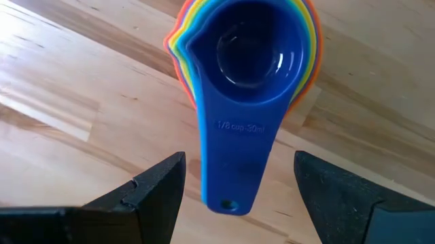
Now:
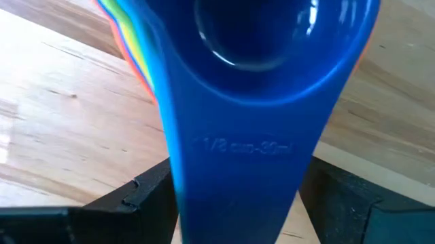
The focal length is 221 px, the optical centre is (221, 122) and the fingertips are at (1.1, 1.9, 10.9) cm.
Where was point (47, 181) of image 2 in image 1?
[111, 156]
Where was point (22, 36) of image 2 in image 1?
[108, 60]
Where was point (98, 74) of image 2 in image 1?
[153, 85]
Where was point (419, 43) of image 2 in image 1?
[378, 72]
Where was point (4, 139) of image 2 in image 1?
[89, 125]
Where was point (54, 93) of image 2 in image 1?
[123, 97]
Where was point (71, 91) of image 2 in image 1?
[134, 96]
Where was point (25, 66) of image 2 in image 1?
[107, 79]
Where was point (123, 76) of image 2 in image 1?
[169, 87]
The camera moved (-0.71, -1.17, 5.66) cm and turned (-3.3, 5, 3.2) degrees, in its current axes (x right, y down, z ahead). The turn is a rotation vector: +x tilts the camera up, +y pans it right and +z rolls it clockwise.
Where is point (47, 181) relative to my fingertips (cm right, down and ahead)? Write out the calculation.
Same point in image 1: (111, 156)
Lens distortion: small
Without the rotation = (111, 156) rotated by (3.3, -5, -3.2) degrees = (89, 151)
Parallax in x = 89 - 47 = 42 px
Pixels from centre = 89 - 221 = -132 px
Depth = (focal length · move right - pixels from centre · move ahead) / parallax = (221 · (-0.71) - (-132) · 5.66) / 42 = (-156.91 - (-747.12)) / 42 = 590.21 / 42 = 14.1 cm
Right of the camera ≈ -11.3 cm
Down from the camera ≈ 3.8 cm
Offset = (right, down, depth) - fingertips = (-11.3, 3.8, 14.1) - (1.1, 1.9, 10.9) = (-12.4, 1.9, 3.2) cm
Between the fingers? no
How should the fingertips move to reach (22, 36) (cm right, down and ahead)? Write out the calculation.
Same point in image 1: (108, 60)
Lens distortion: small
Without the rotation = (108, 60) rotated by (3.3, -5, -3.2) degrees = (76, 50)
Parallax in x = 76 - 22 = 54 px
Pixels from centre = 76 - 221 = -145 px
Depth = (focal length · move right - pixels from centre · move ahead) / parallax = (221 · (-0.71) - (-145) · 5.66) / 54 = (-156.91 - (-820.7)) / 54 = 663.79 / 54 = 12.3 cm
Right of the camera ≈ -11.3 cm
Down from the camera ≈ -4.8 cm
Offset = (right, down, depth) - fingertips = (-11.3, -4.8, 12.3) - (1.1, 1.9, 10.9) = (-12.4, -6.7, 1.4) cm
Between the fingers? no
